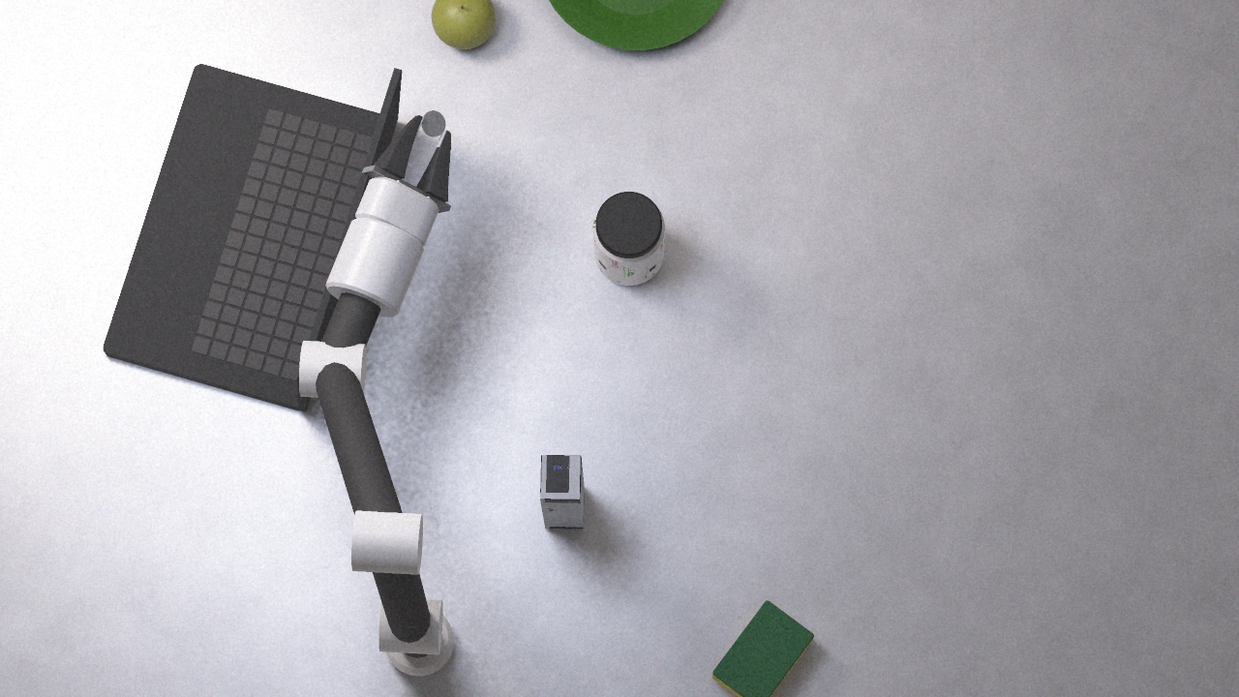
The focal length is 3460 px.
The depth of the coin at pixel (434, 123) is 3.26 meters.
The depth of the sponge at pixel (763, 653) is 3.40 meters.
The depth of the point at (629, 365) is 3.50 meters.
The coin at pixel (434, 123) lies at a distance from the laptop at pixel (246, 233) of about 0.34 meters.
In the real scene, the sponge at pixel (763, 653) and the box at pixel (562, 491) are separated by 0.28 meters, point to point.
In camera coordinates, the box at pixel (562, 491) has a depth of 3.29 meters.
